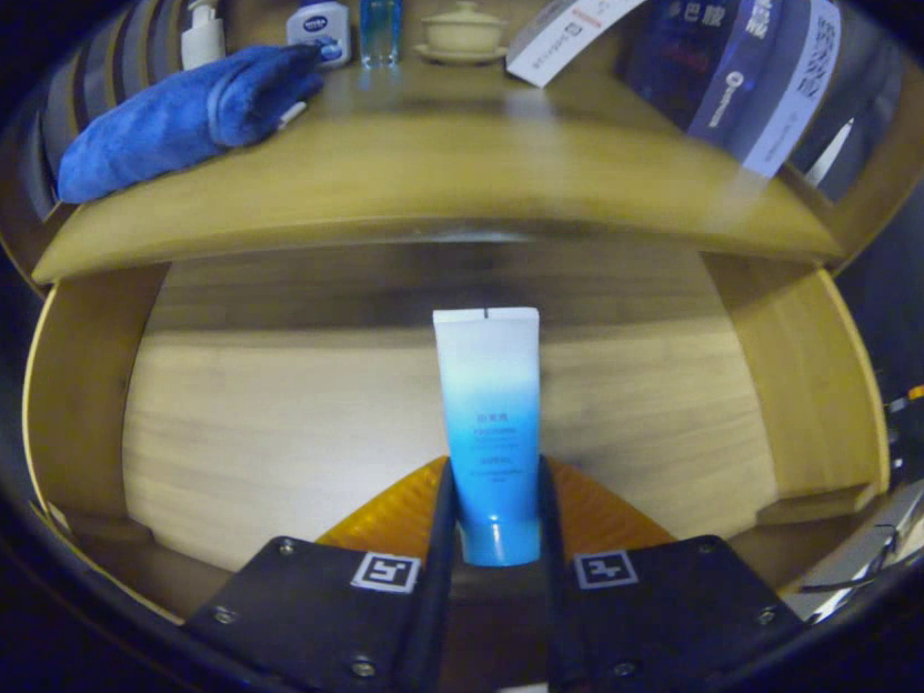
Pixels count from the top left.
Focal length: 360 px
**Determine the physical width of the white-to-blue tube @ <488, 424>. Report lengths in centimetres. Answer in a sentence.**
The breadth of the white-to-blue tube @ <488, 424> is about 3.2 centimetres.

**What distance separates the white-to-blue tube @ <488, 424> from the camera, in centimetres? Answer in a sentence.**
The z-distance from the camera to the white-to-blue tube @ <488, 424> is 11.7 centimetres.

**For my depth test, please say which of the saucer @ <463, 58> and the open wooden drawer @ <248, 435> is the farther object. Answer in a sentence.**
For the saucer @ <463, 58> versus the open wooden drawer @ <248, 435>, the deeper object is the saucer.

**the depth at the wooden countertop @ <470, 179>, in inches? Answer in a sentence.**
The depth of the wooden countertop @ <470, 179> is 5.0 inches.

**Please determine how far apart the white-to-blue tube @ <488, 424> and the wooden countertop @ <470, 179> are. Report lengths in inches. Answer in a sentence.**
As the crow flies, the white-to-blue tube @ <488, 424> to the wooden countertop @ <470, 179> is 4.0 inches.

